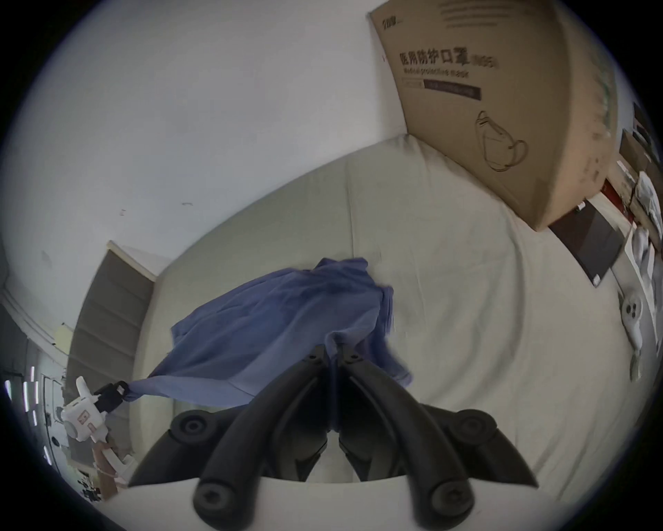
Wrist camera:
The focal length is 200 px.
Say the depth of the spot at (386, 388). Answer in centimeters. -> About 6.5 centimeters
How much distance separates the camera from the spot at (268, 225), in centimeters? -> About 55.4 centimeters
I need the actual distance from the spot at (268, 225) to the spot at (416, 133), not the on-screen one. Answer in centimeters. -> About 60.2 centimeters
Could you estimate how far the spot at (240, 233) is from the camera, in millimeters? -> About 602 millimeters
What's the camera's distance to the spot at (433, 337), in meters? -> About 0.235 meters
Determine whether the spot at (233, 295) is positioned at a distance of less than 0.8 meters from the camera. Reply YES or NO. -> YES
